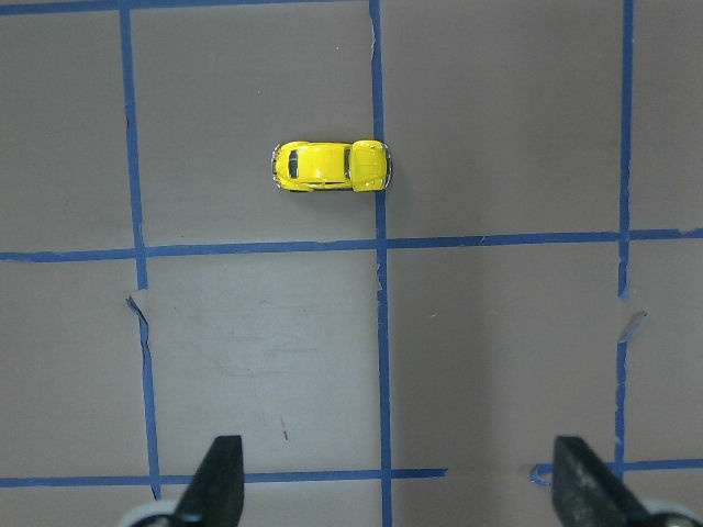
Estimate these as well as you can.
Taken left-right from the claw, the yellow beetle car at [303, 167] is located 6.1 cm left.
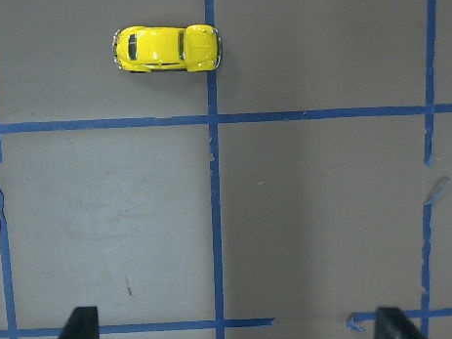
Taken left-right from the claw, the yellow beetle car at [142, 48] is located 7.1 cm left.
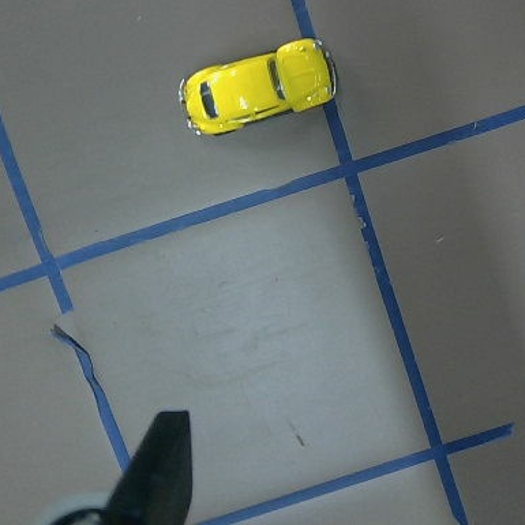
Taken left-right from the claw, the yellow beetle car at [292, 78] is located 4.0 cm left.
